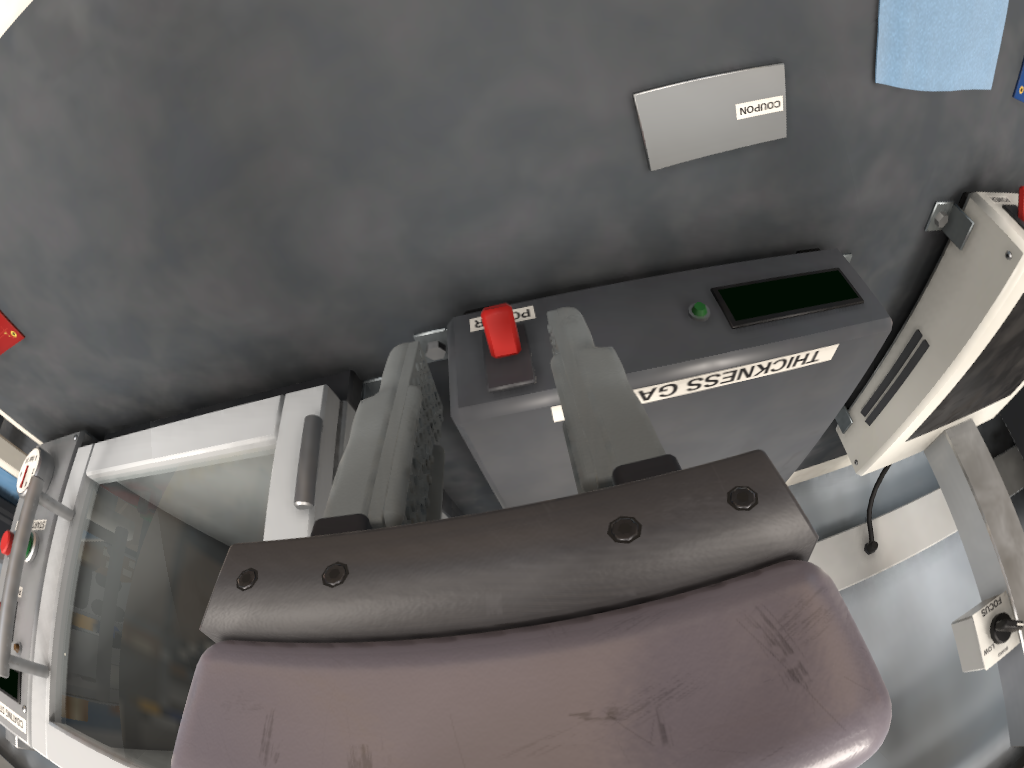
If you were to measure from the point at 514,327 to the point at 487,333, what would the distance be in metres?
0.012

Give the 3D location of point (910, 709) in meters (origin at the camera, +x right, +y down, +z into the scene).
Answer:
(0.593, 0.485, 0.376)

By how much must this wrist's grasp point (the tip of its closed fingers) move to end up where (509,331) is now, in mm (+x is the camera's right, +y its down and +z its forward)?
(6, -16, 50)

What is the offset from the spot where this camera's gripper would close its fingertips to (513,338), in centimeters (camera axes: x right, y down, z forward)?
(0.7, -1.3, 5.2)

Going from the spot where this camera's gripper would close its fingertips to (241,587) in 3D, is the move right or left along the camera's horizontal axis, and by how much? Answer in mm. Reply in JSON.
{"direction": "left", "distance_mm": 38}

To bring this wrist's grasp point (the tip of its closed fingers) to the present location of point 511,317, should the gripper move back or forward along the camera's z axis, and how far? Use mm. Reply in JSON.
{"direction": "forward", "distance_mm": 48}

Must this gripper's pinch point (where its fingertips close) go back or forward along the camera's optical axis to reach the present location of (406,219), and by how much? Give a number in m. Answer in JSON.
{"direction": "forward", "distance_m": 0.047}

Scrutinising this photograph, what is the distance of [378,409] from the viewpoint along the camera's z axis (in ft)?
0.378

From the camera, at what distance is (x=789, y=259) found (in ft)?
0.723

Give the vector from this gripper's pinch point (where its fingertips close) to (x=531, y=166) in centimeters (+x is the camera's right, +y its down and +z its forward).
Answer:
(1.5, -8.7, 3.3)

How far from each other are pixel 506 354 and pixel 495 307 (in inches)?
0.87

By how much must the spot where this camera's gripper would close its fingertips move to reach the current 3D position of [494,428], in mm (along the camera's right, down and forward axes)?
(-1, 28, 57)

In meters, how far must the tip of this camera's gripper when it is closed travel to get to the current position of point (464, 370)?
0.063

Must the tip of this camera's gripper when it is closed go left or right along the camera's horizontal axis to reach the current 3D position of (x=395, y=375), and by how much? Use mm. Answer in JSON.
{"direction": "left", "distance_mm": 27}

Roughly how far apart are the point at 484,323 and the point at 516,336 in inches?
0.61

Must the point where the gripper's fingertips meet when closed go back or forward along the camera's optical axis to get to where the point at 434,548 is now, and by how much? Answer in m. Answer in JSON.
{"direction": "back", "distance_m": 0.089}

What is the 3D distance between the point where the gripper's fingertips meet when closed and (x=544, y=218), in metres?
0.093

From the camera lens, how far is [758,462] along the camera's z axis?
63 millimetres

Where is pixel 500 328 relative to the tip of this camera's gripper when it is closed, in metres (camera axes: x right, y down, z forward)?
(0.002, -0.017, 0.049)

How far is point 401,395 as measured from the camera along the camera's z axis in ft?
0.395
